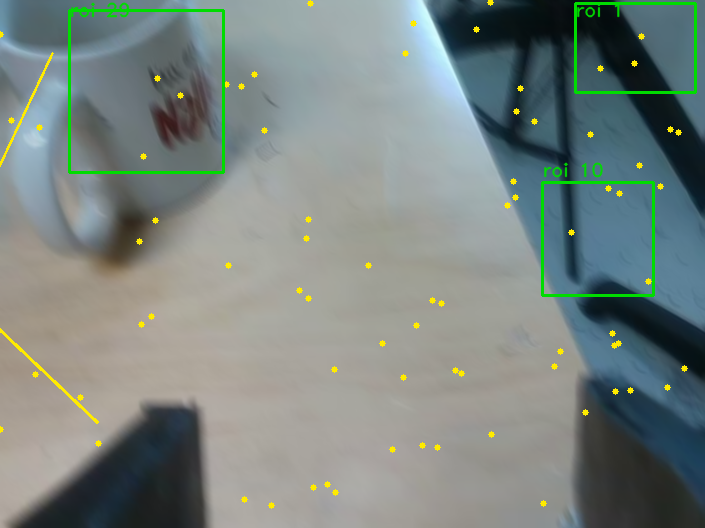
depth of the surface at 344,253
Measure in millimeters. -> The surface at 344,253 sits about 340 mm away.
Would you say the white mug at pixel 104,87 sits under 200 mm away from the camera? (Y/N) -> N.
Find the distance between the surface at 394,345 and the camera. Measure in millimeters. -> The depth is 312 mm.
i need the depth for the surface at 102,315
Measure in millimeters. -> I'd say 325 mm.
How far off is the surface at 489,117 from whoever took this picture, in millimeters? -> Maybe 1362 mm.
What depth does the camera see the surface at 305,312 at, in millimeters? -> About 322 mm from the camera.
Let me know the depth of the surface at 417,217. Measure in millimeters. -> About 351 mm.
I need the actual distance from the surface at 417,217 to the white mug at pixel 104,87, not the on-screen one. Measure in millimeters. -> About 144 mm, straight-line.
